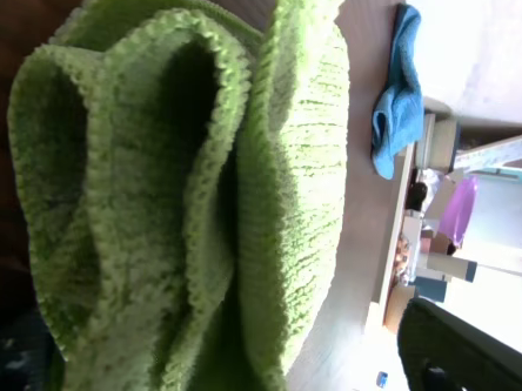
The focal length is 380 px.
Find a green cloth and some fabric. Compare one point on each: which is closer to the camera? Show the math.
Green cloth: at (178, 115), depth ≈ 6.8 cm
Fabric: at (400, 109), depth ≈ 50.2 cm
Depths: 6.8 < 50.2
Answer: green cloth
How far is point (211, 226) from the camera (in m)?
0.070
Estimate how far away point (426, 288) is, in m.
1.453
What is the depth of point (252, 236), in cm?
7.7
